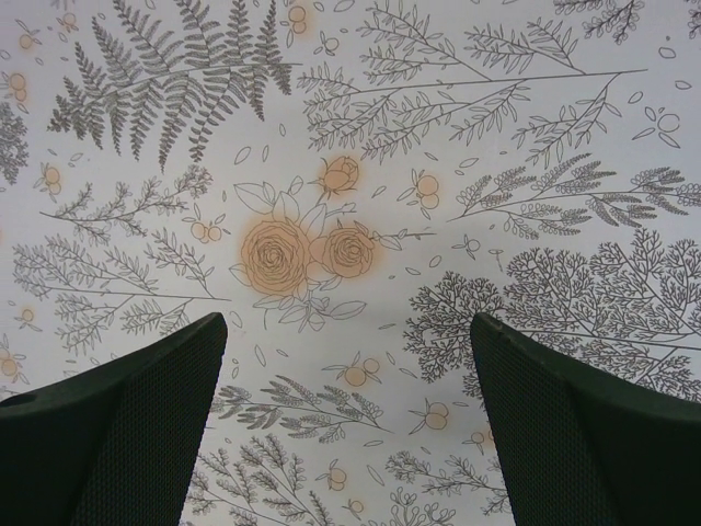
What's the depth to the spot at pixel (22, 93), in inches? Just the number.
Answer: 10
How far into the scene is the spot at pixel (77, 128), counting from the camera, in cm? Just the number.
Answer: 25
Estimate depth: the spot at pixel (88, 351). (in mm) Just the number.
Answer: 270
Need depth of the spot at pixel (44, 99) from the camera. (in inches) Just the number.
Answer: 10
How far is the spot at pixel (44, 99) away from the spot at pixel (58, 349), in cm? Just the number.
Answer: 16
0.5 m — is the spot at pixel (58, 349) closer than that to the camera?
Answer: Yes.
